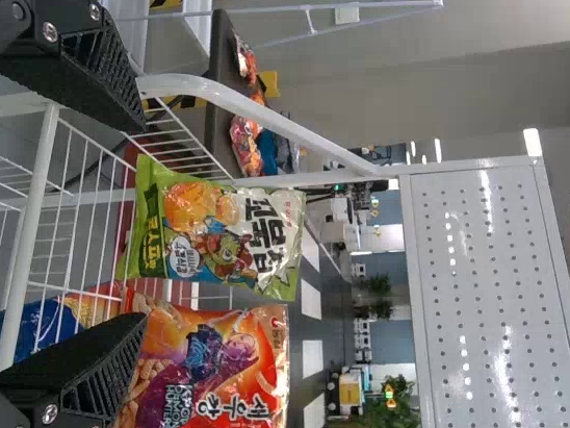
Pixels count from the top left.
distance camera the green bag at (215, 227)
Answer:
The camera is separated from the green bag at (215, 227) by 538 mm.
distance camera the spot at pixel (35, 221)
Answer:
The camera is separated from the spot at pixel (35, 221) by 381 mm.
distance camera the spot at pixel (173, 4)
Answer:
The camera is separated from the spot at pixel (173, 4) by 2405 mm.
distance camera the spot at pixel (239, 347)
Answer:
The camera is separated from the spot at pixel (239, 347) by 499 mm.
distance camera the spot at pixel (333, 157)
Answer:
The camera is separated from the spot at pixel (333, 157) by 520 mm.
